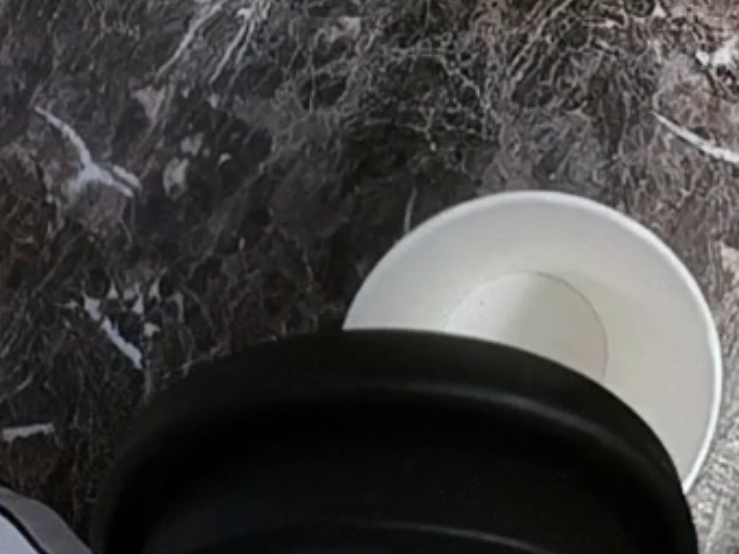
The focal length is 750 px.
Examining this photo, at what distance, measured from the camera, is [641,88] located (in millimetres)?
264

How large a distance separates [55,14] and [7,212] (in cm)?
9.5

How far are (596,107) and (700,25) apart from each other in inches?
2.20

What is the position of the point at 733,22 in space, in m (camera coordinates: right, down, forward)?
(0.143, -0.098, 0.257)

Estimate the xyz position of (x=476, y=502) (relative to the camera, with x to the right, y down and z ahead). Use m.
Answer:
(0.011, 0.024, 0.076)

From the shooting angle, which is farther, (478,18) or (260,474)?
(478,18)

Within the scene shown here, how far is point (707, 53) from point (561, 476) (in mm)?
234

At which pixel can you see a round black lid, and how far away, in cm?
(393, 546), 7.6 cm

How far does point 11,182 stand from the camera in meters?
0.315

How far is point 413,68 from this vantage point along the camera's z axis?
28.1cm

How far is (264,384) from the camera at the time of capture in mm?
83

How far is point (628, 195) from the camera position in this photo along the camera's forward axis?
0.865ft

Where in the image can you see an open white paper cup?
[556, 339]

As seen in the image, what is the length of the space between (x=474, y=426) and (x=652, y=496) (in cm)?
2.5

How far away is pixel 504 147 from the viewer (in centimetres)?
27.3

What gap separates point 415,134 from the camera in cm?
28.0

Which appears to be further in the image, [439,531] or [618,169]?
[618,169]

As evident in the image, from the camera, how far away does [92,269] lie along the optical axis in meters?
0.305

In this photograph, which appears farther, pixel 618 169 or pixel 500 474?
pixel 618 169
